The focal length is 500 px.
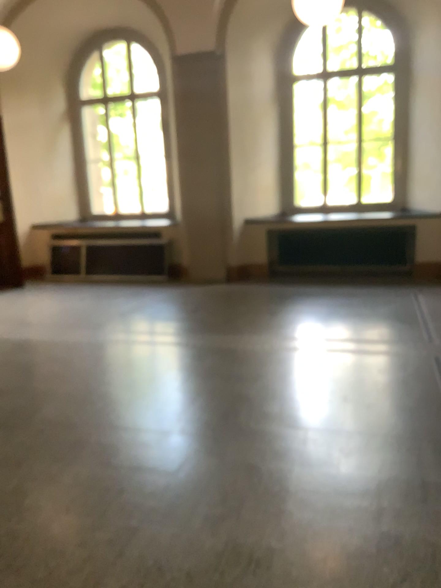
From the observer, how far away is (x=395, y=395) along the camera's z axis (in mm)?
3314

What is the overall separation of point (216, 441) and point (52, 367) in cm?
190

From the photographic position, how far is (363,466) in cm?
252

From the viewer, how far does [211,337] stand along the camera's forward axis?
473cm

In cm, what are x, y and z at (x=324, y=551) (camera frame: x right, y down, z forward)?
(41, 103, 196)

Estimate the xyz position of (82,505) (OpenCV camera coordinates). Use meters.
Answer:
(-0.63, 1.01, 2.32)

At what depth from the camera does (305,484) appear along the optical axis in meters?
2.39

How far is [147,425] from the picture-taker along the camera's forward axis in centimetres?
308

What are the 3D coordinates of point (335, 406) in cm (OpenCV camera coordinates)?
(74, 76, 319)

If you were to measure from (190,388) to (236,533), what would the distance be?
1.59 m

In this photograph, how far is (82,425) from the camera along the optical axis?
10.3 feet

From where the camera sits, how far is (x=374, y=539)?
6.59 ft

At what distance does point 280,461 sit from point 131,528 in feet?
2.75

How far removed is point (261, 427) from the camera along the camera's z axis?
297 centimetres

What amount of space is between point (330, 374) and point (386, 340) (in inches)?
36.5

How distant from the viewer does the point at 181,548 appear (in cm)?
200

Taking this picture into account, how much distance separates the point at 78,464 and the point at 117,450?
224 millimetres
